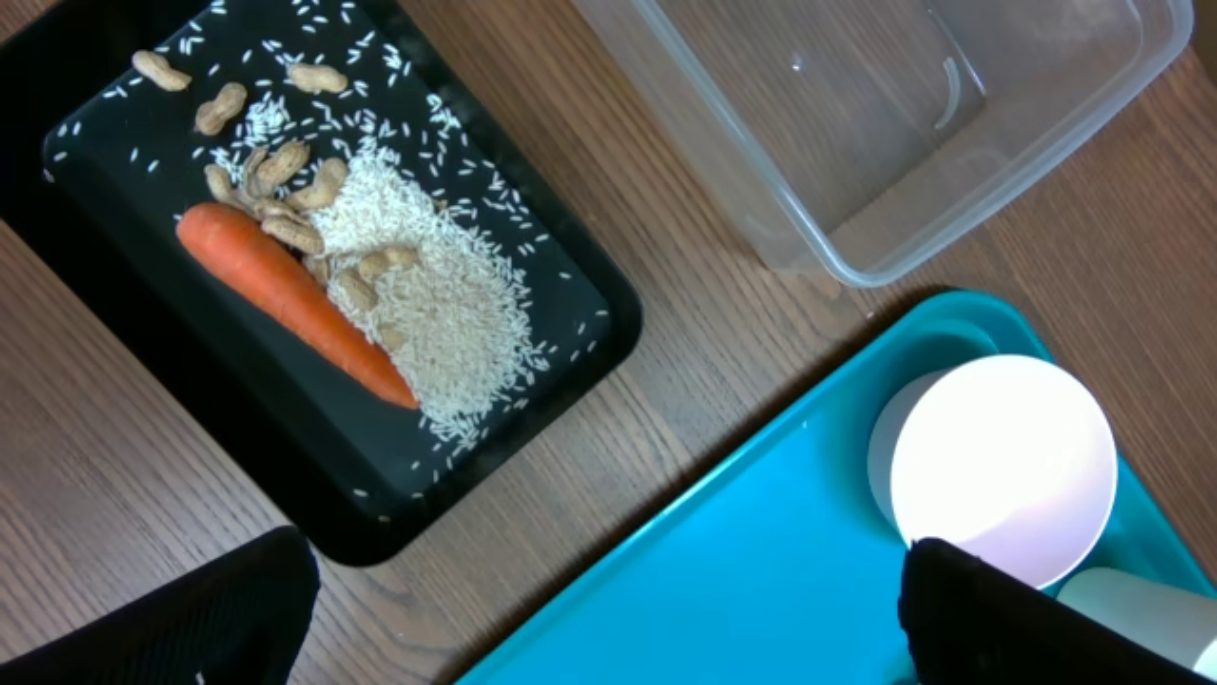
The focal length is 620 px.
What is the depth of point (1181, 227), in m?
0.357
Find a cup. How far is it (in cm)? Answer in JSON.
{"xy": [991, 455], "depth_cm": 33.2}
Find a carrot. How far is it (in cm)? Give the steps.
Location: (238, 254)
Opposite edges: (191, 209), (404, 406)
Size in the image = sqrt((404 - 191)^2 + (406 - 209)^2) = 290 px
True size ≈ 13.1 cm
Depth = focal length * true size / size in the image = 620 * 13.1 / 290 = 28.0 cm
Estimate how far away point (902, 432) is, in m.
0.292
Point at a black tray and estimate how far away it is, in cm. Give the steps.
Location: (324, 444)
Opposite edges: (137, 353), (457, 81)
Size in the image = sqrt((457 - 137)^2 + (353 - 81)^2) = 420 px
True size ≈ 19.5 cm
Depth = focal length * true size / size in the image = 620 * 19.5 / 420 = 28.8 cm
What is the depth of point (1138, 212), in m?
0.354
